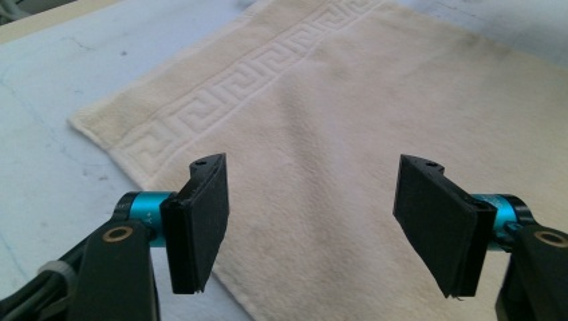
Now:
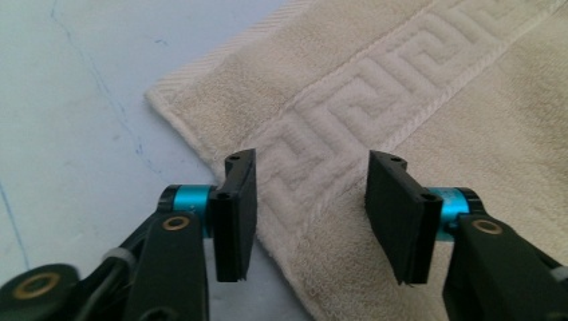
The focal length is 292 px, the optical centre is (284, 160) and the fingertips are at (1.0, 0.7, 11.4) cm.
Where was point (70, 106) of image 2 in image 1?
[16, 132]
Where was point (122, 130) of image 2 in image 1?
[52, 141]
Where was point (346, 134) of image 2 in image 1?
[185, 127]
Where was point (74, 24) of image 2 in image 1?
[17, 86]
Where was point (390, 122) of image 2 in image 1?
[211, 119]
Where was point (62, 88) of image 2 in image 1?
[9, 123]
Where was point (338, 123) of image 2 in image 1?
[181, 122]
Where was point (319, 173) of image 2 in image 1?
[168, 147]
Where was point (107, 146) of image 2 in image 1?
[42, 150]
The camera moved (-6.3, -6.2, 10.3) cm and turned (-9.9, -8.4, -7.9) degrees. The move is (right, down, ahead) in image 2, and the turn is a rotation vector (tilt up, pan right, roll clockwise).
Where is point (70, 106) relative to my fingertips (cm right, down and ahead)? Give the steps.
Same point in image 1: (16, 132)
Lens distortion: small
Without the rotation = (16, 132) rotated by (9.9, 8.4, 7.9) degrees = (86, 54)
Shift in y = 54 - 106 = -52 px
Pixels from centre = 54 - 160 = -106 px
Depth = (focal length * move down - pixels from centre * move ahead) / shift = (292 * (-6.2) - (-106) * 10.3) / (-52) = (-1810.4 - (-1091.8)) / (-52) = -718.6 / (-52) = 13.8 cm
Right of the camera = (x - centre x) * depth / focal length = (70 - 284) * 13.8 / 292 = -10.1 cm
Down from the camera = (y - centre y) * depth / focal length = (106 - 160) * 13.8 / 292 = -2.6 cm
From the fingertips = (right, down, depth) - fingertips = (-10.1, -2.6, 13.8) - (1.0, 0.7, 11.4) = (-11.1, -3.3, 2.4) cm
Between the fingers? no
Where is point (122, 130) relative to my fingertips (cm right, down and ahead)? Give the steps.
Same point in image 1: (52, 141)
Lens distortion: small
Without the rotation = (52, 141) rotated by (9.9, 8.4, 7.9) degrees = (116, 66)
Shift in y = 66 - 130 = -64 px
Pixels from centre = 66 - 160 = -94 px
Depth = (focal length * move down - pixels from centre * move ahead) / shift = (292 * (-6.2) - (-94) * 10.3) / (-64) = (-1810.4 - (-968.2)) / (-64) = -842.2 / (-64) = 13.2 cm
Right of the camera = (x - centre x) * depth / focal length = (122 - 284) * 13.2 / 292 = -7.3 cm
Down from the camera = (y - centre y) * depth / focal length = (130 - 160) * 13.2 / 292 = -1.4 cm
From the fingertips = (right, down, depth) - fingertips = (-7.3, -1.4, 13.2) - (1.0, 0.7, 11.4) = (-8.3, -2.1, 1.8) cm
Between the fingers? no
